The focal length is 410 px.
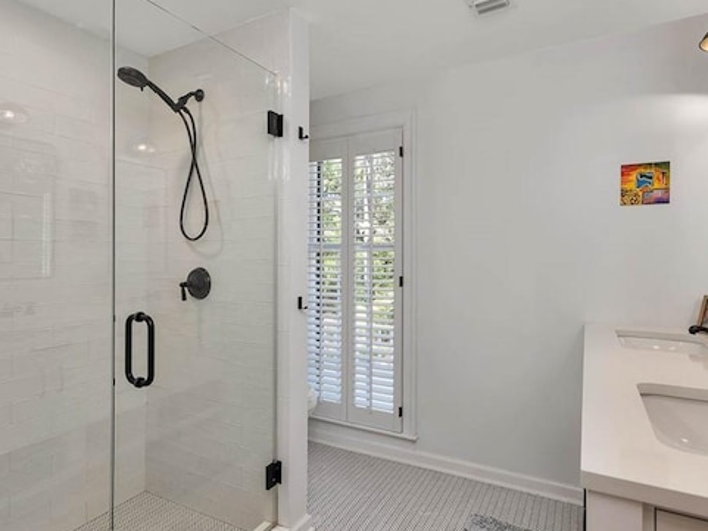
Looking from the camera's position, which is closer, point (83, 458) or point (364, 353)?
point (83, 458)

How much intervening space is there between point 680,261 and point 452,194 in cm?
124

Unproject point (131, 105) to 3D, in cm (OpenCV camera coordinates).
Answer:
(-101, -74, 196)

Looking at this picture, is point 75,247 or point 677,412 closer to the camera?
point 677,412

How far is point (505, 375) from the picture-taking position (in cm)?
234

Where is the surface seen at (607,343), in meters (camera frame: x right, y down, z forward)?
(1.06, 0.33, 1.64)

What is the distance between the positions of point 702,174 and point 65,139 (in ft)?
10.2

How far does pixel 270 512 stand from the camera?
1.95 meters

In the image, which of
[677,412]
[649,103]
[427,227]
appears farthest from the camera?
[427,227]

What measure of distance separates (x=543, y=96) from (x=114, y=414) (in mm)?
2690

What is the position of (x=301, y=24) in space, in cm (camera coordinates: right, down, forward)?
(-24, -115, 198)

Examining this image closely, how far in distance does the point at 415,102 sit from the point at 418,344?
5.14 ft

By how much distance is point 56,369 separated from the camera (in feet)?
6.84

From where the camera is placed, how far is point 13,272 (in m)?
1.94

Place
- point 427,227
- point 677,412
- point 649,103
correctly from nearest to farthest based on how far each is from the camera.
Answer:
point 677,412 < point 649,103 < point 427,227

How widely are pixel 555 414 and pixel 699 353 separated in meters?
0.87

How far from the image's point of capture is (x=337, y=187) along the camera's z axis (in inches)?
114

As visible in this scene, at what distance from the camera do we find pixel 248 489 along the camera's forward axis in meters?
1.98

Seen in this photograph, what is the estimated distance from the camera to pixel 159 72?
6.61 feet

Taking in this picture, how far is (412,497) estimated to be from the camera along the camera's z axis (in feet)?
7.40

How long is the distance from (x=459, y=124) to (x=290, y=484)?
2174 mm

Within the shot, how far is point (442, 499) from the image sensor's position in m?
2.22

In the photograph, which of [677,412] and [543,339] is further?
[543,339]
